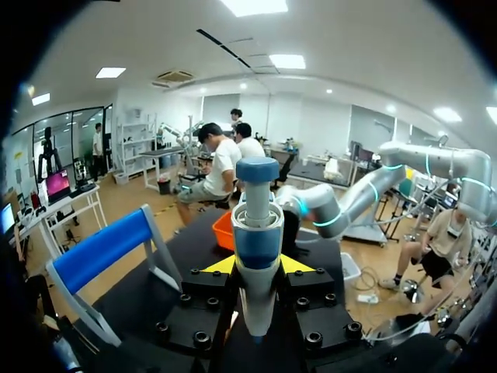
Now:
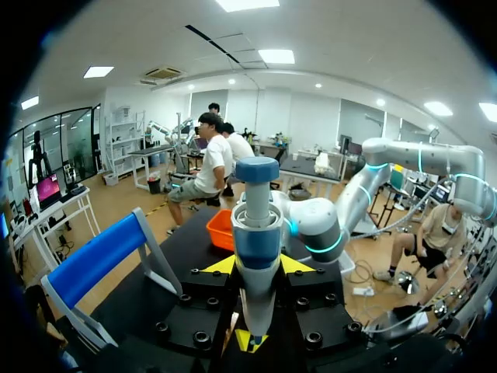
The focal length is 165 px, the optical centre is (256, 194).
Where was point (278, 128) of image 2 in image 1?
[289, 133]
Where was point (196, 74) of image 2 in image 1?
[208, 77]
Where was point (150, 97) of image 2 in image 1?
[162, 99]
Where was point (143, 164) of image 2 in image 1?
[153, 165]
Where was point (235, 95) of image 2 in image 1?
[247, 99]
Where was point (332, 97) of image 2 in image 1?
[343, 103]
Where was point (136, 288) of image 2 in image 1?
[139, 284]
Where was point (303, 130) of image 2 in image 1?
[313, 136]
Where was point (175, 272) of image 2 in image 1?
[180, 270]
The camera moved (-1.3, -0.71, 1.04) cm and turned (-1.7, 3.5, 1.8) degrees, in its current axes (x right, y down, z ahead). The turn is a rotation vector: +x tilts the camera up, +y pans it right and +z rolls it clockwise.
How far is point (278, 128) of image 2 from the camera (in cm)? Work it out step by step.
Same point in image 1: (289, 133)
Lens distortion: small
Without the rotation = (289, 133) rotated by (1.7, -3.5, -1.8) degrees = (277, 127)
Shift in x = 277 − 278 = -1 px, too small to triangulate
Depth by eye ≈ 472.7 cm
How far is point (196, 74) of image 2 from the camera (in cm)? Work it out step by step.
Same point in image 1: (208, 77)
Lens distortion: too large to triangulate
Depth by eye ≈ 316.9 cm
